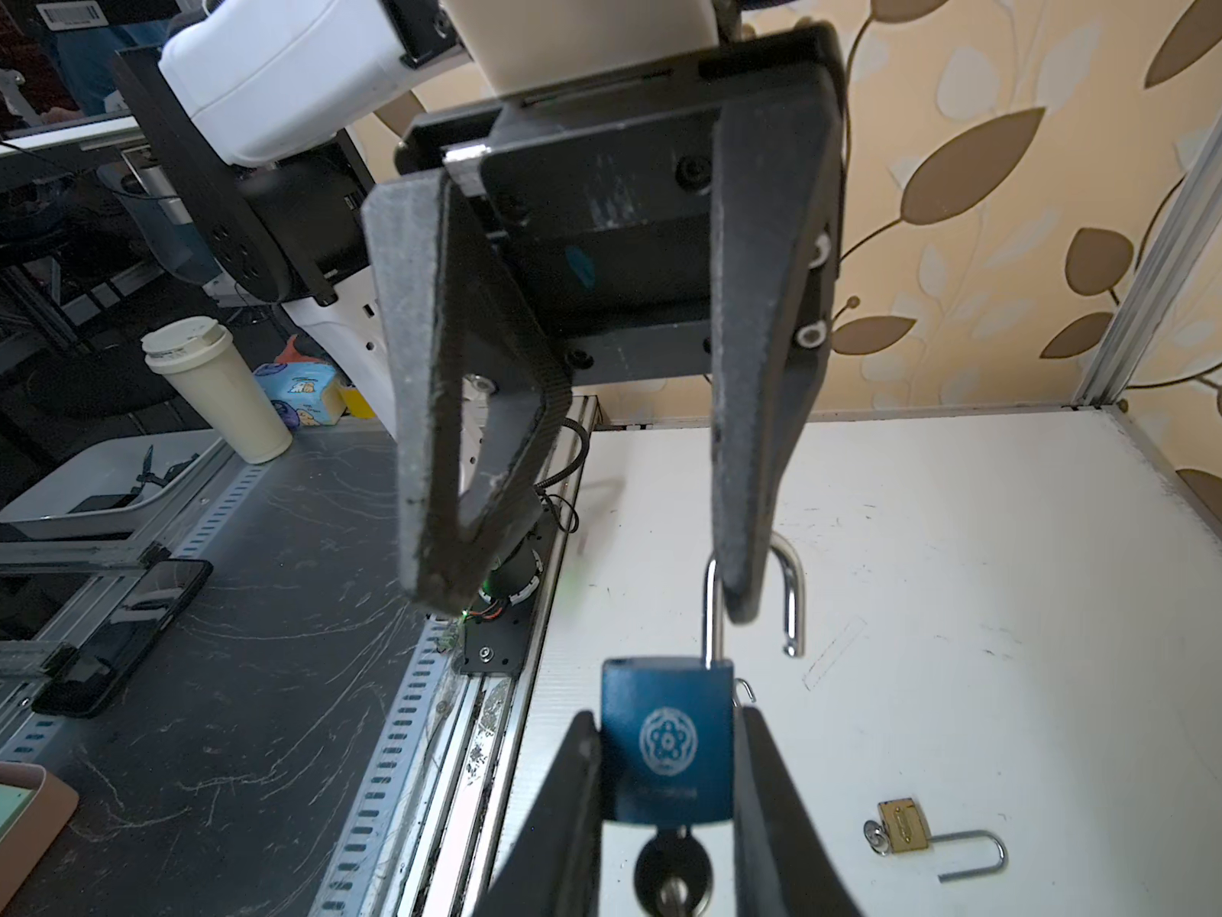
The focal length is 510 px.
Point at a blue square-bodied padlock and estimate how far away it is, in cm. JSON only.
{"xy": [667, 698], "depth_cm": 9.1}
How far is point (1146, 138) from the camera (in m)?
0.554
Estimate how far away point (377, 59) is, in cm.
21.2
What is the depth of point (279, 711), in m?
0.495
